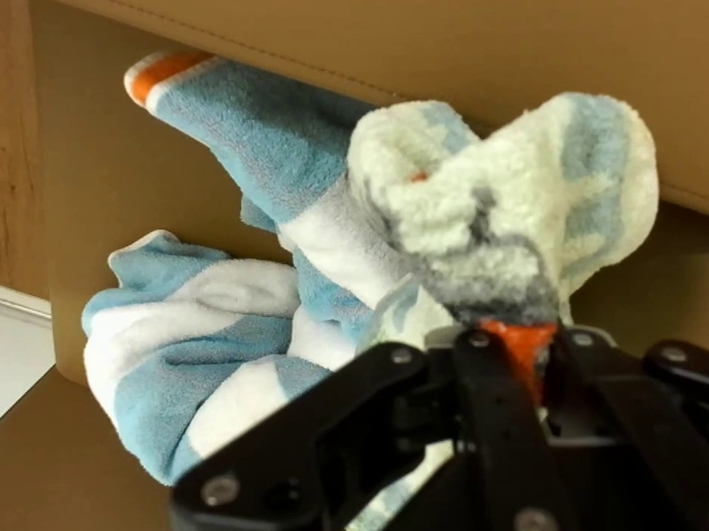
(1) When you look at this photo, can you tell me which of the two, the pale greenish patterned towel @ (x=489, y=214) or the large blue-and-white striped towel @ (x=217, y=358), is positioned farther away from the camera that took it?
Solution: the large blue-and-white striped towel
(2) When you look at this photo, can you tell me which of the two, the spot at pixel (x=230, y=515) or the spot at pixel (x=609, y=50), is positioned farther away from the camera that took it?
Solution: the spot at pixel (x=609, y=50)
(3) When you look at this photo, can you tell me which of the two, the spot at pixel (x=216, y=172) or the spot at pixel (x=269, y=57), is positioned farther away from the camera that took it?
Solution: the spot at pixel (x=216, y=172)
(4) When you look at this photo, can you tell me which of the two, the spot at pixel (x=162, y=133) or the spot at pixel (x=310, y=51), is positioned farther away from the camera that took it?
Solution: the spot at pixel (x=162, y=133)
(5) Give me the range from the camera to the spot at pixel (x=364, y=35).
Solution: 22 cm
(6) Any idea how far the pale greenish patterned towel @ (x=489, y=214) is from the large blue-and-white striped towel @ (x=217, y=358)?
Solution: 41 cm
